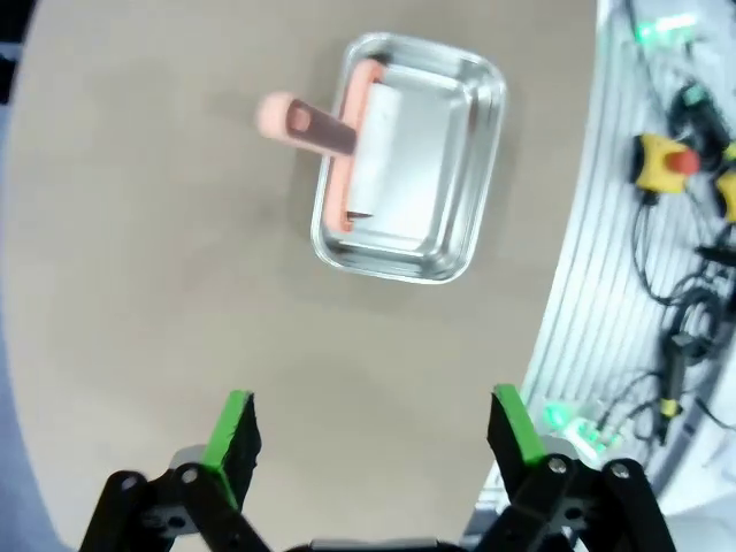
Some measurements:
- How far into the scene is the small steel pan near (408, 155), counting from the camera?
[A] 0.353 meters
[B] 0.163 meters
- [A] 0.353 meters
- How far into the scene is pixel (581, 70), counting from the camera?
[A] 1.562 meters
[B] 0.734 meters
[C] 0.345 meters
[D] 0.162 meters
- [C] 0.345 meters
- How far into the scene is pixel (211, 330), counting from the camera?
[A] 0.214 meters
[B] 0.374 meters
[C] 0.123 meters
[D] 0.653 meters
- [B] 0.374 meters
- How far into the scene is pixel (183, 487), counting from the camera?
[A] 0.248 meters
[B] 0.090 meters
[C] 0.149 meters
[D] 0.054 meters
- [B] 0.090 meters
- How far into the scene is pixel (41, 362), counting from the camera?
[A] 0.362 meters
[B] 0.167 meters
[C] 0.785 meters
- [A] 0.362 meters
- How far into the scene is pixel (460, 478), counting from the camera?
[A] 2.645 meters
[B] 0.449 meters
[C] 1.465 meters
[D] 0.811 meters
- [B] 0.449 meters
